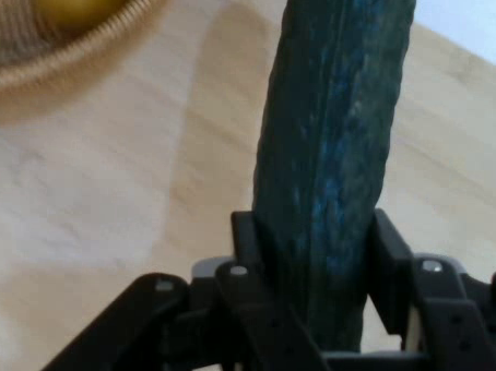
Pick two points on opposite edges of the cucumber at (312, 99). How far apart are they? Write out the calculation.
True size ~ 3.2 cm
Edge pixels: (268, 92), (394, 114)
Size in pixels = sqrt((394 - 268)**2 + (114 - 92)**2) = 128 px
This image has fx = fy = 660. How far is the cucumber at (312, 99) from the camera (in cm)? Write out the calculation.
Depth = focal length * true size / size in pixels = 660 * 3.2 / 128 = 16.5 cm
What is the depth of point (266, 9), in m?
0.387
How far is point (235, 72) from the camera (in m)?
0.376
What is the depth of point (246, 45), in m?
0.381
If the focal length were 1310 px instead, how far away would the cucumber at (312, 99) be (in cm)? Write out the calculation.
Depth = focal length * true size / size in pixels = 1310 * 3.2 / 128 = 32.8 cm
